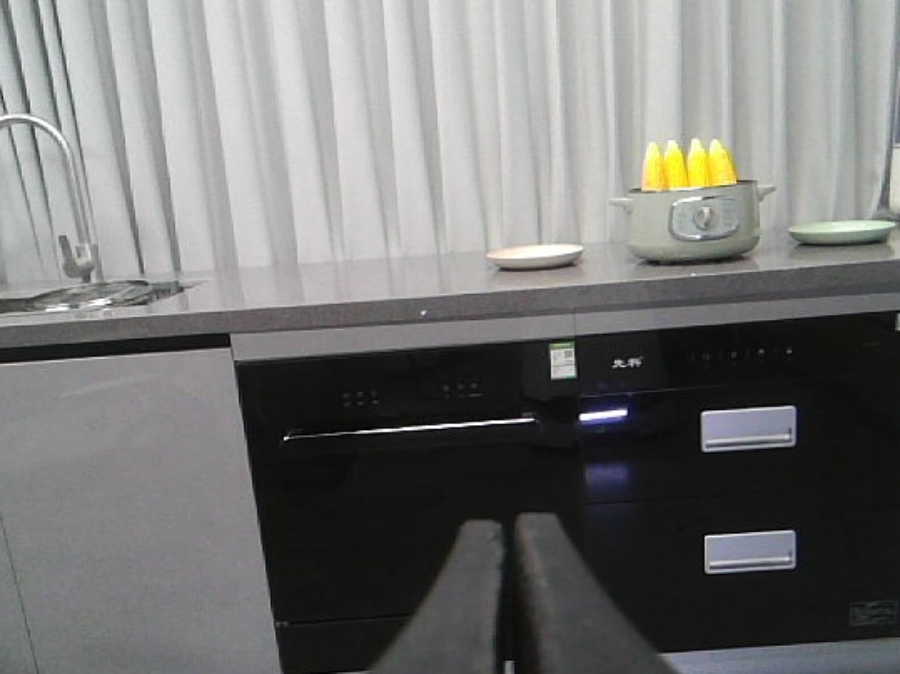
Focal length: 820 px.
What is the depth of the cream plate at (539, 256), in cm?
159.3
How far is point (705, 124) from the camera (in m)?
1.927
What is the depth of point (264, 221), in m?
2.000
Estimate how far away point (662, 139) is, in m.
1.908
